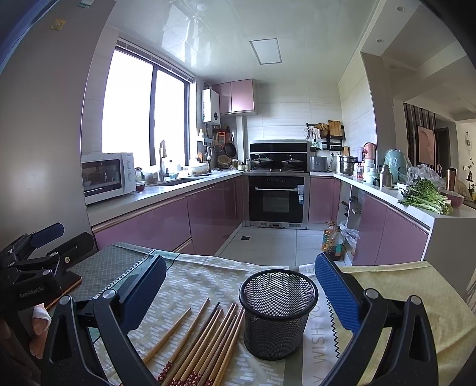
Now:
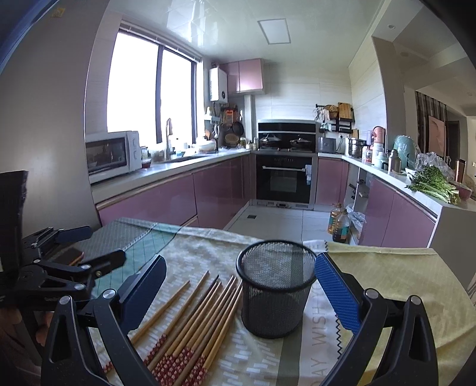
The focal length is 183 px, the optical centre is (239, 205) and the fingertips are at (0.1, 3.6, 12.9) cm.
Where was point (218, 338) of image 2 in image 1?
[223, 362]
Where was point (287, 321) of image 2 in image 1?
[289, 344]
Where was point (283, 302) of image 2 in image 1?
[285, 327]
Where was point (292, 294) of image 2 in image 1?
[293, 321]
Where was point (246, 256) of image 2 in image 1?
[247, 287]
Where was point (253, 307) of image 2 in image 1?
[256, 333]
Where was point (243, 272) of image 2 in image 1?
[246, 302]
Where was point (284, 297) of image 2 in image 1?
[285, 323]
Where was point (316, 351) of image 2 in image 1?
[317, 369]
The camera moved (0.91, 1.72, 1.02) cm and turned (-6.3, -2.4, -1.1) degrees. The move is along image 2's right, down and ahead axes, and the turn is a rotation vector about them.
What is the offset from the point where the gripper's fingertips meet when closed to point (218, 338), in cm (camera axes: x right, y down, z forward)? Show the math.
Match in image 1: (223, 362)
Lens distortion: too large to triangulate
Estimated depth ≈ 17.6 cm
Right of the camera ≈ -2.5 cm
Down from the camera ≈ 16.0 cm
Offset = (right, down, depth) - fingertips = (-2.5, 16.0, 17.6) - (0.1, 3.6, 12.9) = (-2.6, 12.4, 4.7) cm
Would the fingertips close on that exact spot? no
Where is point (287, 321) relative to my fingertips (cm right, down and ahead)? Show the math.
Match in image 1: (289, 344)
Lens distortion: too large to triangulate
Estimated depth ≈ 17.0 cm
Right of the camera ≈ 5.5 cm
Down from the camera ≈ 13.1 cm
Offset = (right, down, depth) - fingertips = (5.5, 13.1, 17.0) - (0.1, 3.6, 12.9) = (5.4, 9.5, 4.1) cm
Would the fingertips close on that exact spot? no
